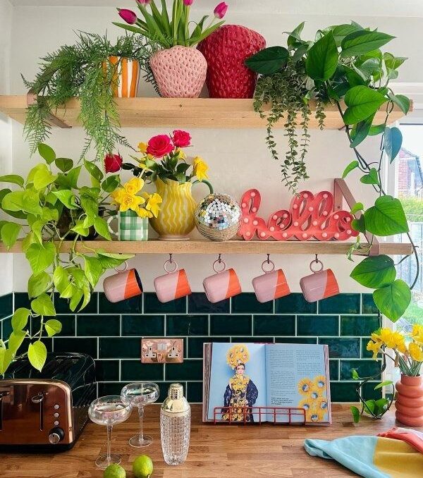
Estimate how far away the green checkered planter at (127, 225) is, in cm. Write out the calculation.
Edges: (107, 225), (148, 225)
True size: about 12.6 cm
Size in the image = 148 - 107 = 41 px
Focal length: about 480 px
Distance = focal length * true size / size in the image = 480 * 12.6 / 41 = 147.5 cm
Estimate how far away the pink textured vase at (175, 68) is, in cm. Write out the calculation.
Edges: (150, 67), (207, 67)
True size: about 16.4 cm
Size in the image = 207 - 150 = 57 px
Distance = focal length * true size / size in the image = 480 * 16.4 / 57 = 138.1 cm
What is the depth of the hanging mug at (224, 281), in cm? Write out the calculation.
Edges: (219, 254), (235, 296)
True size: about 14.5 cm
Size in the image = sqrt((235 - 219)^2 + (296 - 254)^2) = 45 px
Distance = focal length * true size / size in the image = 480 * 14.5 / 45 = 154.7 cm
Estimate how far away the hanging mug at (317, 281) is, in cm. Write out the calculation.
Edges: (316, 255), (330, 297)
True size: about 14.5 cm
Size in the image = sqrt((330 - 316)^2 + (297 - 255)^2) = 44 px
Distance = focal length * true size / size in the image = 480 * 14.5 / 44 = 158.2 cm
